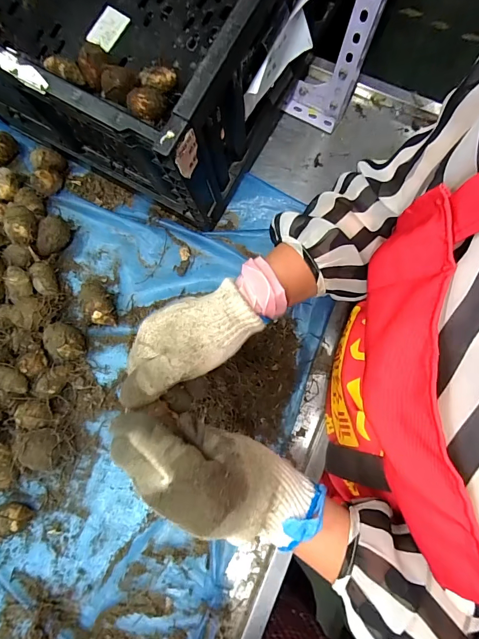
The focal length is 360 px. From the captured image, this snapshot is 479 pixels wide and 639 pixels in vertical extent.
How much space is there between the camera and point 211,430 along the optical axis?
1.001 feet

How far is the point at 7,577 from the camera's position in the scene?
42.3cm

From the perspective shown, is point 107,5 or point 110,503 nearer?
point 110,503

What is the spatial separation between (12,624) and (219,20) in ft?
2.63

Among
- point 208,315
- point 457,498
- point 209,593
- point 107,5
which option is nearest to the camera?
point 457,498

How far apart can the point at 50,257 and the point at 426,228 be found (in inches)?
17.04

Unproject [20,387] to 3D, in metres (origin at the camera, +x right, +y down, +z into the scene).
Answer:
(-0.252, 0.078, 0.419)

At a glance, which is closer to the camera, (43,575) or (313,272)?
(313,272)

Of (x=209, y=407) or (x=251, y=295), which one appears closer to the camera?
(x=251, y=295)

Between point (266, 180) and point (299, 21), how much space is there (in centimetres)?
18.0

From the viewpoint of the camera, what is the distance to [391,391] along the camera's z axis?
0.790 ft

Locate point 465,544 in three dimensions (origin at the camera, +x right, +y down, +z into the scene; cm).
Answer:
(12.4, 12.3, 20.2)

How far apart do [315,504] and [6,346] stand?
387mm

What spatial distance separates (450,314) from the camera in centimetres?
20.4

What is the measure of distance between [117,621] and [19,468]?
0.662ft

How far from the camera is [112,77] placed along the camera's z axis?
18.00 inches

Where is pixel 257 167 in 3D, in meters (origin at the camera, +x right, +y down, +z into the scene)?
(0.026, -0.219, 0.508)

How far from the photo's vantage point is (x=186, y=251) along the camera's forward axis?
1.588 ft

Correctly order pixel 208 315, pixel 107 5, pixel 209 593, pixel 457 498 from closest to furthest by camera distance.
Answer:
pixel 457 498, pixel 208 315, pixel 209 593, pixel 107 5

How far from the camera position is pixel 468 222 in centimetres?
19.9

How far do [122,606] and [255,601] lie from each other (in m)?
0.15

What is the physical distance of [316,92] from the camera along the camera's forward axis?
1.629 feet

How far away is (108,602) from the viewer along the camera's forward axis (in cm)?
41.6
